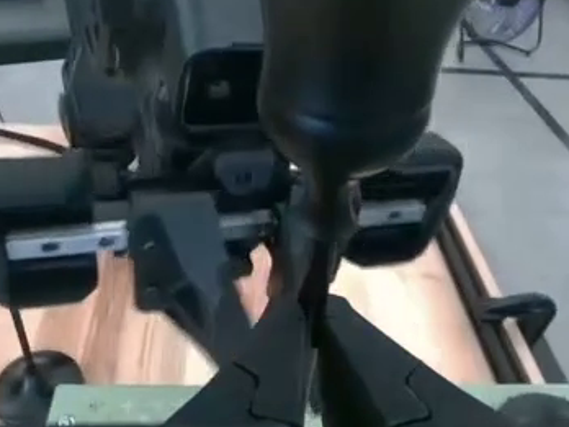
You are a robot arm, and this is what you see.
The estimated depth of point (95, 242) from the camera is 20 cm.
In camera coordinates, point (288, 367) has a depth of 7 cm.
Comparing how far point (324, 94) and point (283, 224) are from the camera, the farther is point (283, 224).
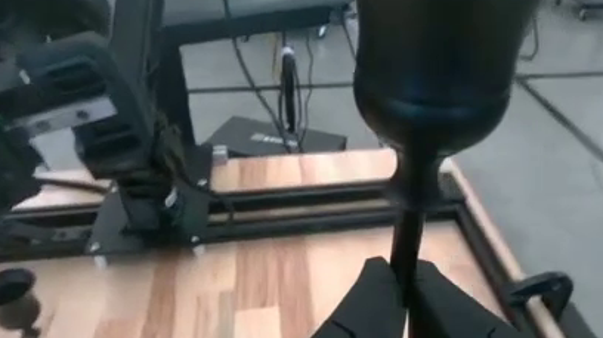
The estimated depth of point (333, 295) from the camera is 50 cm.
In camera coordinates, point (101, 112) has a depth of 26 cm.
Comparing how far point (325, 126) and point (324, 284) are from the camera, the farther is point (325, 126).
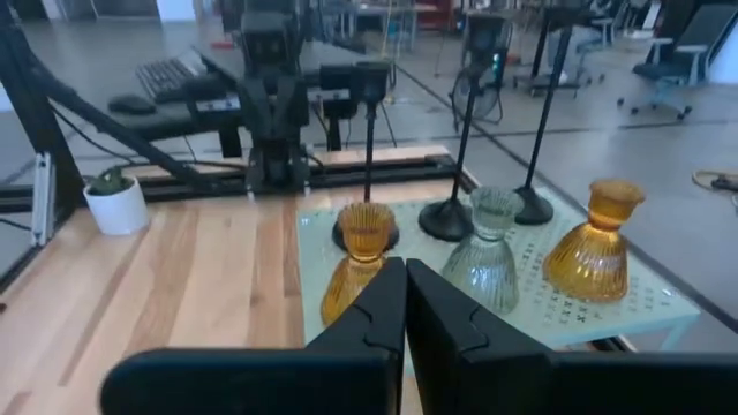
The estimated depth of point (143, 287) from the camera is 51 cm.
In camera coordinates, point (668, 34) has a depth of 404 cm.
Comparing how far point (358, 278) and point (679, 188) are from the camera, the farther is point (679, 188).
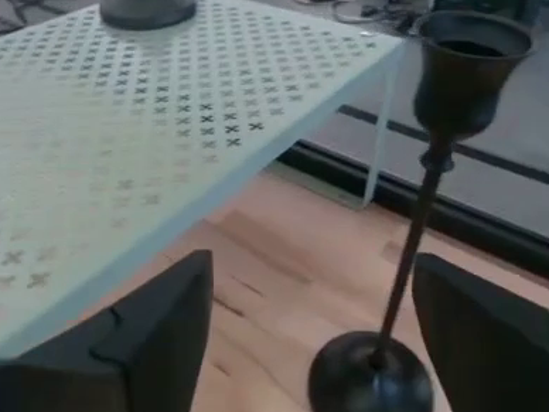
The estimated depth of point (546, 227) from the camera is 150 cm.
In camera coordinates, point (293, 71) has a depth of 25 cm.
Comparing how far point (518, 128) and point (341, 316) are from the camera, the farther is point (518, 128).
